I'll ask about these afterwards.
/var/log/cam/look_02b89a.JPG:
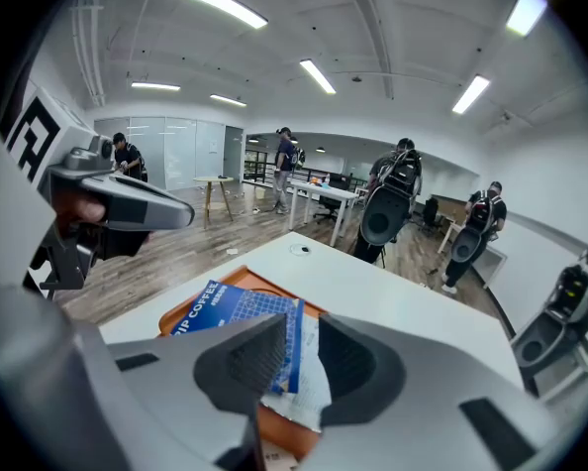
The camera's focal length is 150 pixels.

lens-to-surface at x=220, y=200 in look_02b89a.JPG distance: 11 ft
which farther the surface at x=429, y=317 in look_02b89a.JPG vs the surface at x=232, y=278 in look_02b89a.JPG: the surface at x=429, y=317 in look_02b89a.JPG
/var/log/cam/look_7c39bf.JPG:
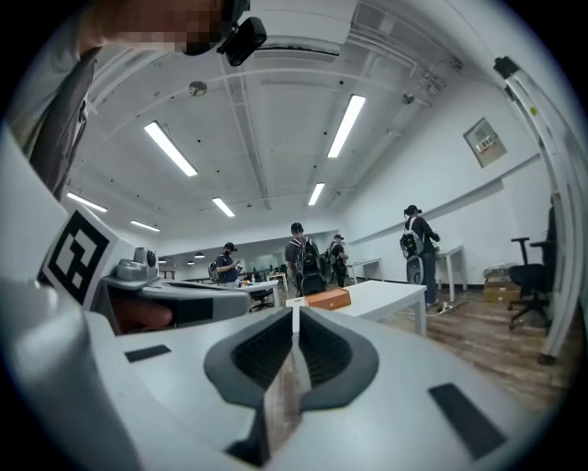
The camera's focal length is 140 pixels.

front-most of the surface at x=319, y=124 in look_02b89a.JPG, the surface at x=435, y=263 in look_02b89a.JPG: the surface at x=435, y=263 in look_02b89a.JPG
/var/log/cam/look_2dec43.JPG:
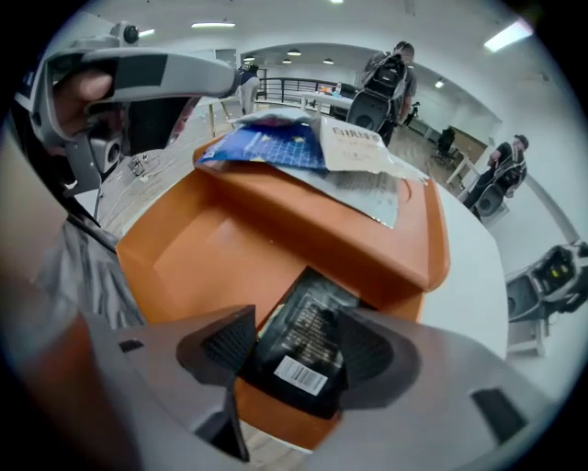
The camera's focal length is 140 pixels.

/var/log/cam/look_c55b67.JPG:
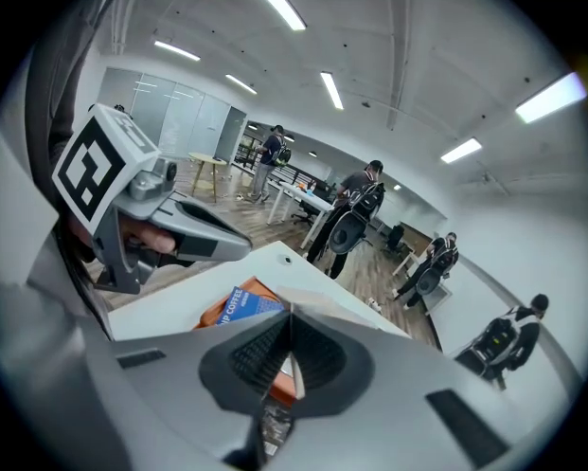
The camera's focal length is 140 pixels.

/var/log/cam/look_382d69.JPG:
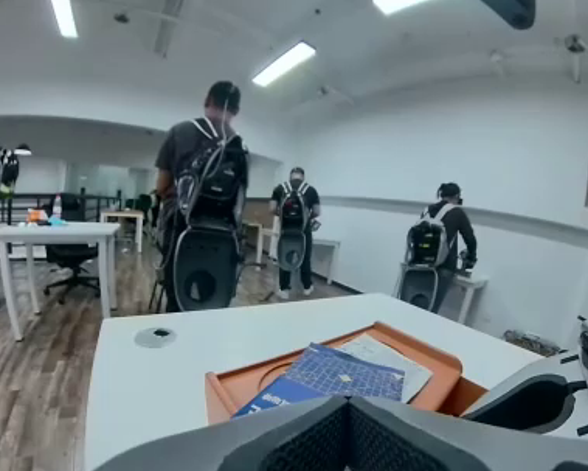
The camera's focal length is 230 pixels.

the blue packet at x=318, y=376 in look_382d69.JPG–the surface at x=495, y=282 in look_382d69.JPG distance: 8 ft
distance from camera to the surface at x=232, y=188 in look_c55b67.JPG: 10 ft
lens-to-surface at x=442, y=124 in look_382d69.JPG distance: 8 ft
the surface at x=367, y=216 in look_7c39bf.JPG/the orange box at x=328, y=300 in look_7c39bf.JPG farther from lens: the surface at x=367, y=216 in look_7c39bf.JPG
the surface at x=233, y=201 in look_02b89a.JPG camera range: 11 ft
